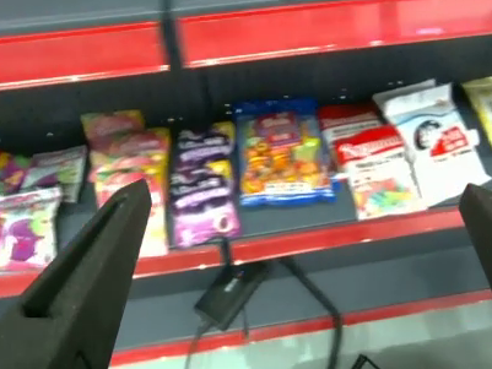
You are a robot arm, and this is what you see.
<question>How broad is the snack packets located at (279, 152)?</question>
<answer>roughly 16.5 centimeters</answer>
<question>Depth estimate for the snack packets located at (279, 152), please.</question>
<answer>Looks like 74.2 centimeters.</answer>
